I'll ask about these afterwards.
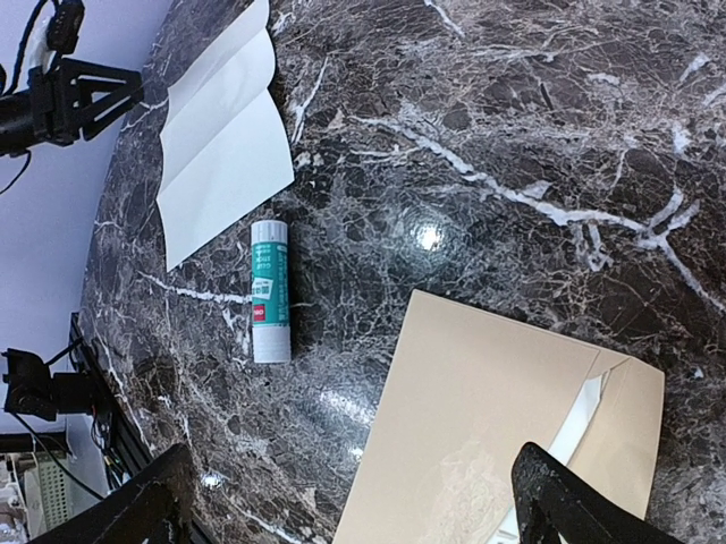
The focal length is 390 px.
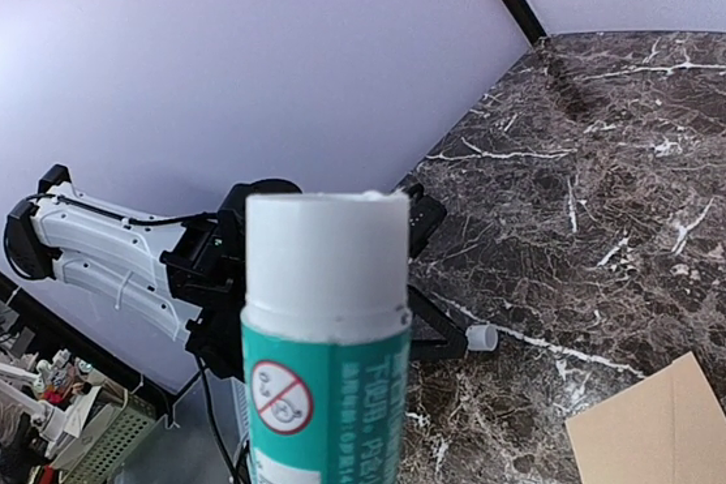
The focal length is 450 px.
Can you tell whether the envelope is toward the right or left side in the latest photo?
right
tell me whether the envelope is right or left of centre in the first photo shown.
right
